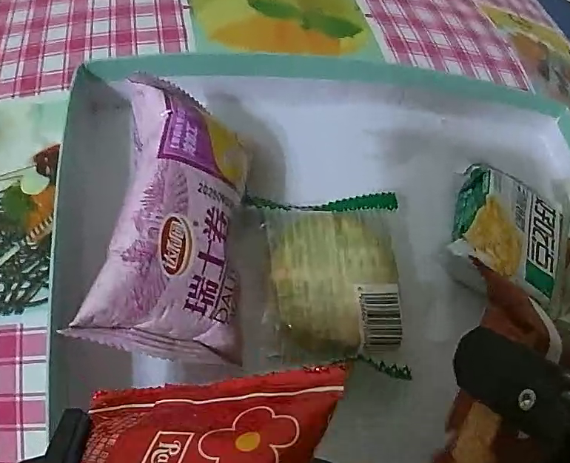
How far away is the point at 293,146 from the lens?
21.3cm

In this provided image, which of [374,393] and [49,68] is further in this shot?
[49,68]

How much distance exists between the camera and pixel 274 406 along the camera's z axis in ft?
0.287

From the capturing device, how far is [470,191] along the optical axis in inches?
8.17

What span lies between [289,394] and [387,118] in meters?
0.182

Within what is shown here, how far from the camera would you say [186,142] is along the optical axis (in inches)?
5.74

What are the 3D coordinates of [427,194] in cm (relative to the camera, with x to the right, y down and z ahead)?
(7.1, -2.0, 21.7)

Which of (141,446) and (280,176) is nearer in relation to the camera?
(141,446)

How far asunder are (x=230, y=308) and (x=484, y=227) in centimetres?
11.4

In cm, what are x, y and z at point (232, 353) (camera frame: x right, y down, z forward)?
(-1.7, 4.1, 15.0)

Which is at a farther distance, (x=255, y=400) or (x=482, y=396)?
(x=482, y=396)

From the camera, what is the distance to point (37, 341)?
0.149 metres

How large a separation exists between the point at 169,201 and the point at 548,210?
178mm

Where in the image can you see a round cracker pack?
(332, 271)

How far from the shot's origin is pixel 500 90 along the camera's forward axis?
0.243 meters

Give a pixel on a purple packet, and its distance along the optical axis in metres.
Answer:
[172,234], 0.132 metres

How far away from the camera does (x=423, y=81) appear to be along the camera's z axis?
0.232 m

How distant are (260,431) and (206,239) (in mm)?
70

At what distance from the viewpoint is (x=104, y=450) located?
0.082 meters
